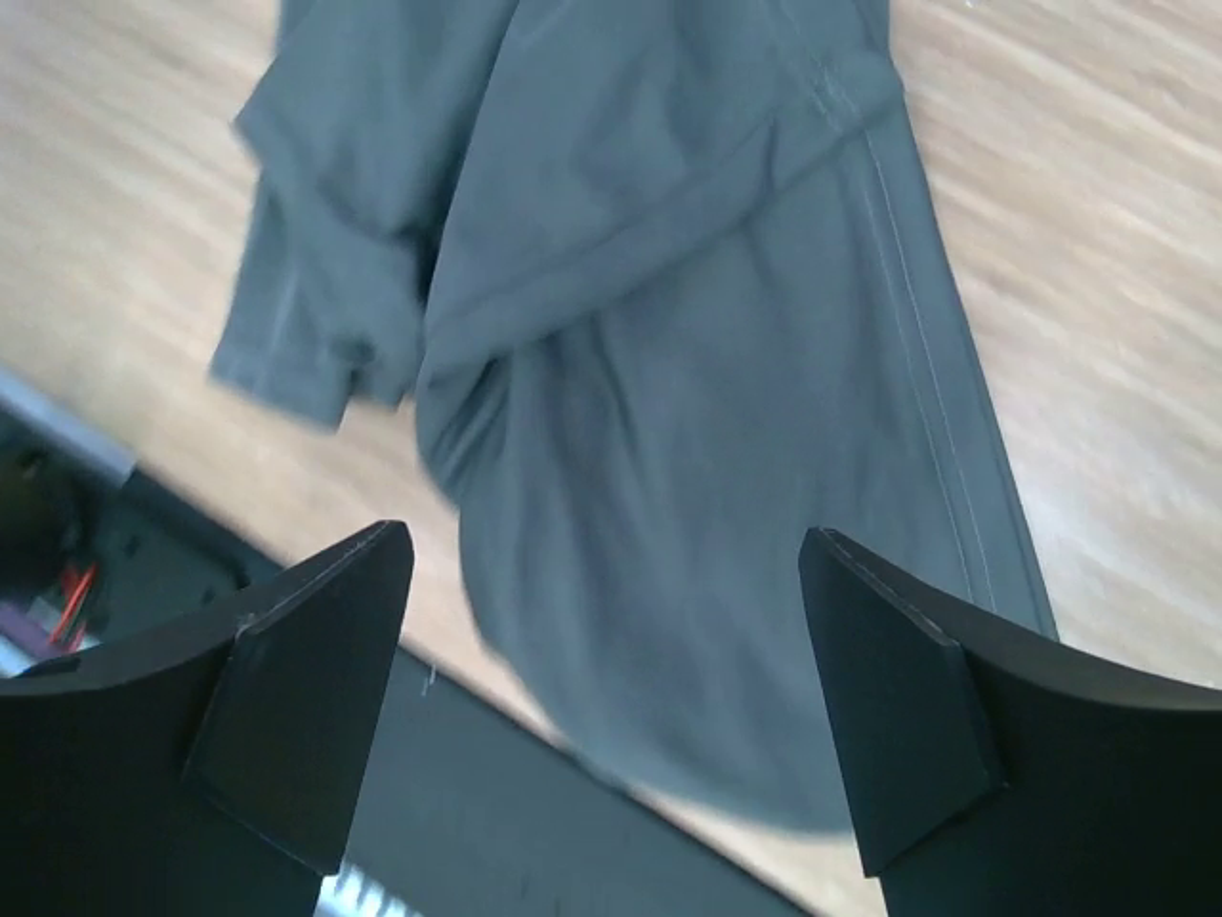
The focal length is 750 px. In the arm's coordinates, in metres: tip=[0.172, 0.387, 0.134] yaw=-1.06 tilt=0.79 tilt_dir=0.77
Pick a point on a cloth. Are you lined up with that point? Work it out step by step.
Cloth: at (631, 230)
Spot straight below the gripper: (679, 479)
Gap right in the image ≈ -0.013 m
Gap up in the image ≈ 0.076 m
Image right, in the arm's axes = (cos(yaw), sin(yaw)) = (cos(-1.06), sin(-1.06)) = (0.489, -0.872)
Image up, in the arm's axes = (-sin(yaw), cos(yaw)) = (0.872, 0.489)
Move = gap right × image right + gap up × image up = -0.013 × (0.489, -0.872) + 0.076 × (0.872, 0.489) = (0.060, 0.048) m
New position = tip + move = (0.172, 0.387) + (0.060, 0.048) = (0.232, 0.435) m
Distance to move = √(0.060² + 0.048²) = 0.077 m
Lined up (within 0.02 m)? 0.077 ≥ 0.02, so no
